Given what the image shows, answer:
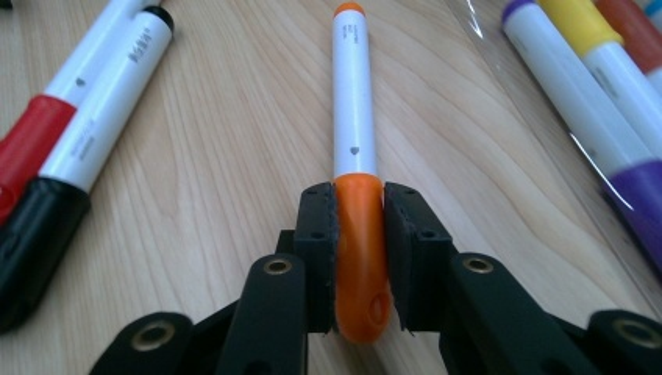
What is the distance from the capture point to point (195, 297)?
10.4 cm

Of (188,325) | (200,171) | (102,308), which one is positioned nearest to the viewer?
(188,325)

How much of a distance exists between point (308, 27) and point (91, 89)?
9.4 centimetres

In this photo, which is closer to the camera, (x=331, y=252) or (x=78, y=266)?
(x=331, y=252)

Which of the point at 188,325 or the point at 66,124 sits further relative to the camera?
the point at 66,124

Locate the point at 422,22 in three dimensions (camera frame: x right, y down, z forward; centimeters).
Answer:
(4.4, -7.9, 16.1)

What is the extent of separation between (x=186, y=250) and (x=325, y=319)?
61 mm

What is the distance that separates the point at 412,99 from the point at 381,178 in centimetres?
4.5

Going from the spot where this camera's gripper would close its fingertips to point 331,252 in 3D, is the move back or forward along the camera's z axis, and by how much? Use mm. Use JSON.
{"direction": "back", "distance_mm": 43}

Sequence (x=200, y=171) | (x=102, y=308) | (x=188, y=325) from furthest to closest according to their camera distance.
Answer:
1. (x=200, y=171)
2. (x=102, y=308)
3. (x=188, y=325)

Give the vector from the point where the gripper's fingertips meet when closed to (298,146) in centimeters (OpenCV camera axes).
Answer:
(-2.1, -2.2, 1.7)

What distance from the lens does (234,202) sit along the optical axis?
0.12m

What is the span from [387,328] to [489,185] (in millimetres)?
65

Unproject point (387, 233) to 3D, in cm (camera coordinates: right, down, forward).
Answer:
(1.5, 1.2, 8.6)

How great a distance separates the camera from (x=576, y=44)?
136 millimetres

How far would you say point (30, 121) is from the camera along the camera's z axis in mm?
116

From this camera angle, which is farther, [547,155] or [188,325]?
[547,155]

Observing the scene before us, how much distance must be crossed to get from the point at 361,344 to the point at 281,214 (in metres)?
0.05

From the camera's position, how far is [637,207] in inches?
4.18

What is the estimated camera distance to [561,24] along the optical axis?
0.14 meters

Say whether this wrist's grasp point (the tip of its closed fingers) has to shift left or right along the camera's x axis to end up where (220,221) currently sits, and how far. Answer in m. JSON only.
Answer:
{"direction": "left", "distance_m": 0.046}

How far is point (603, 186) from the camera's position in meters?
0.12

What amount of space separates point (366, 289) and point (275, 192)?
5.3 centimetres

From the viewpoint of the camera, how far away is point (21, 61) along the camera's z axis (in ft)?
0.49

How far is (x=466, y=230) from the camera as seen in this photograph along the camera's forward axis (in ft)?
0.37

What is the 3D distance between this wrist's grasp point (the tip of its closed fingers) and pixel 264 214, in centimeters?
3.2

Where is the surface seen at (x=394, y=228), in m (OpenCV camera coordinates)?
(0.015, 0.010, 0.081)
